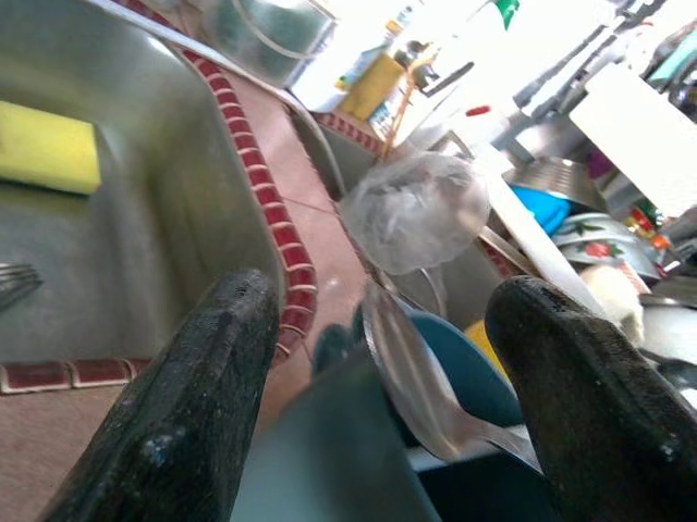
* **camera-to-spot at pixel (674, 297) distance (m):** 0.639
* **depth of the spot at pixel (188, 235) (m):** 0.376
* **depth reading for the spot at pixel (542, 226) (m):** 0.772
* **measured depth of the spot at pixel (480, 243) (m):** 0.729
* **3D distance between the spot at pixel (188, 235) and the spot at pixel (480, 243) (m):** 0.502
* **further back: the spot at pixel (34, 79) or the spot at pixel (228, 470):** spot at pixel (34, 79)
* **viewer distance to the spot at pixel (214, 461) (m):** 0.063
